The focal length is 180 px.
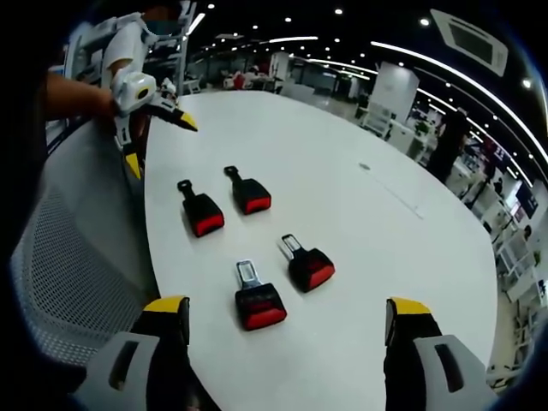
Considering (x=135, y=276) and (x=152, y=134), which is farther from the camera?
(x=152, y=134)

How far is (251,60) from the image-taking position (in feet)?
12.462

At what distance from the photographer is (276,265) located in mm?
255

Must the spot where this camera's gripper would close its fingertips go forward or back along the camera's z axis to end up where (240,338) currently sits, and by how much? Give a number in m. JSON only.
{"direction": "forward", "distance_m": 0.047}

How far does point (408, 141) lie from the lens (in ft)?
6.912

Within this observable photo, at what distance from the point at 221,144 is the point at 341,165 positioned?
378mm

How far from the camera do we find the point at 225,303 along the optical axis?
201 mm

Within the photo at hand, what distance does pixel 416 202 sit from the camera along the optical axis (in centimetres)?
48.5

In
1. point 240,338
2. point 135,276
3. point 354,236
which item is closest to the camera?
point 240,338

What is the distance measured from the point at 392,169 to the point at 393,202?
287mm

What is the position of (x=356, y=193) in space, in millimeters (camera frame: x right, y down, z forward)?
(196, -49, 432)

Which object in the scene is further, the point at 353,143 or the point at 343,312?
the point at 353,143

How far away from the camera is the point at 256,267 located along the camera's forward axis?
24.7 cm

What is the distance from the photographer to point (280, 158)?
491mm

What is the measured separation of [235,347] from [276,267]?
0.414 ft

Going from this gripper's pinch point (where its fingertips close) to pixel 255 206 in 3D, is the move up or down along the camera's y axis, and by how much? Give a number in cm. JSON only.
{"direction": "up", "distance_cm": 7.3}

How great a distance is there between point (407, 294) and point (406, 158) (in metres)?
0.916

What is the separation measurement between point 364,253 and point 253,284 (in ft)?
0.660

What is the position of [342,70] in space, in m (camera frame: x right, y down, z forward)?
(1.921, -4.367, 4.066)

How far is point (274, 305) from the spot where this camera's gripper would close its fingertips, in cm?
7.7

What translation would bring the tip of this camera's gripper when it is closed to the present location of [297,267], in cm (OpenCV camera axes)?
(2.1, 1.1, 11.1)

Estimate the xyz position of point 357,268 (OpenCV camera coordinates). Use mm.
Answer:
(129, 91, 272)

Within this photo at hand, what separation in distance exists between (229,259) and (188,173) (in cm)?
24.8

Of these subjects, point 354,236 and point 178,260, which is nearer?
point 178,260

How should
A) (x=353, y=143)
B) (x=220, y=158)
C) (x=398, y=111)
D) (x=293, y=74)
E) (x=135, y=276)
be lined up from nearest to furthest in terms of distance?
(x=135, y=276)
(x=220, y=158)
(x=353, y=143)
(x=398, y=111)
(x=293, y=74)

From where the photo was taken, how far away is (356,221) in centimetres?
35.7

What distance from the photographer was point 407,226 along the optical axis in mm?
380
